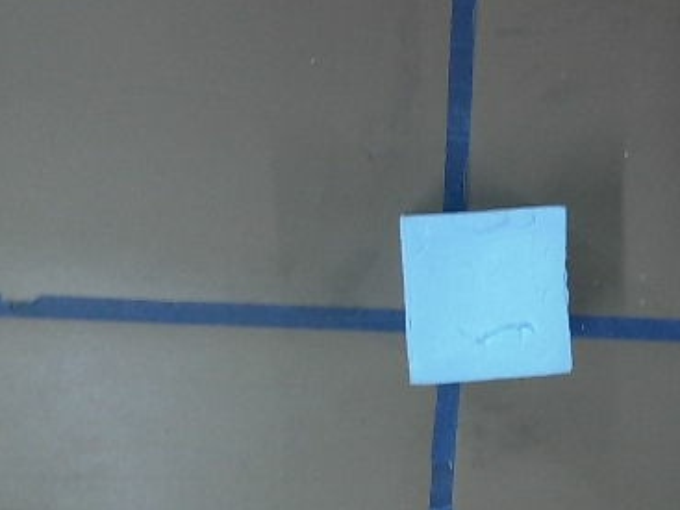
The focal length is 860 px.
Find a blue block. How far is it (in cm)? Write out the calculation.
Position in the image: (482, 271)
Endpoints: (482, 212), (492, 378)
Apparent size = sqrt((492 - 482)**2 + (378 - 212)**2) = 166 px
True size ~ 6.1 cm
Depth = focal length * true size / apparent size = 860 * 6.1 / 166 = 31.6 cm
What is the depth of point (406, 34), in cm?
35.2
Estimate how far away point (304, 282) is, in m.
0.368
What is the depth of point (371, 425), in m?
0.380
